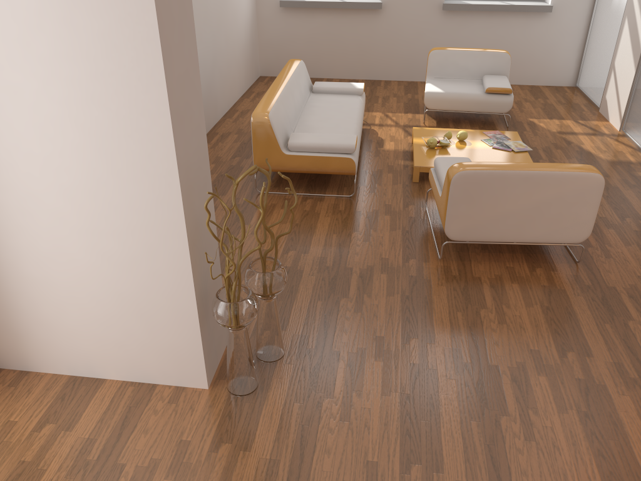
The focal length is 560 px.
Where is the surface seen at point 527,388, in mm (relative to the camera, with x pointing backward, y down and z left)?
(-2647, 706, -987)

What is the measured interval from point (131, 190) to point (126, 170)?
0.08 metres

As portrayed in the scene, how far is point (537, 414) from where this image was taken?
8.24 ft

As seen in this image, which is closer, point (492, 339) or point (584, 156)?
point (492, 339)

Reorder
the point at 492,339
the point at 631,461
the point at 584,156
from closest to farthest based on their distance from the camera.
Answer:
the point at 631,461 → the point at 492,339 → the point at 584,156

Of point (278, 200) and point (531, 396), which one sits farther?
point (278, 200)

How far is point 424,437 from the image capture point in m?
2.40

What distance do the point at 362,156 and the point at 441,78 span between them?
1794mm

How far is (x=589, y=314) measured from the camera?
10.3ft

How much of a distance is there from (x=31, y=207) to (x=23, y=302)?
0.53m

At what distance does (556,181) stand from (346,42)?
492 centimetres

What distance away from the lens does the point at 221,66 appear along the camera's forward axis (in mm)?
6116

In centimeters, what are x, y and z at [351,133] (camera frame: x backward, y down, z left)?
(-471, -91, -26)

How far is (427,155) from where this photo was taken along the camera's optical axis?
15.9 feet

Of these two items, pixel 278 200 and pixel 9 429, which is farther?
pixel 278 200

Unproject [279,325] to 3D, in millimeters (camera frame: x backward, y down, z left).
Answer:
(-2747, 423, 203)

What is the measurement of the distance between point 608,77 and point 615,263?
3541 mm

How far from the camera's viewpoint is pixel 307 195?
4484mm

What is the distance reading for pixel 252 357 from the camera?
101 inches

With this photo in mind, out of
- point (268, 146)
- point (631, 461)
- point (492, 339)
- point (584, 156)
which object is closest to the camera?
point (631, 461)

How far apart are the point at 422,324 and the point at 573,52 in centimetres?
570

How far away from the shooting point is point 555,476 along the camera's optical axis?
2229mm

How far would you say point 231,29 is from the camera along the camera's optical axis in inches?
251
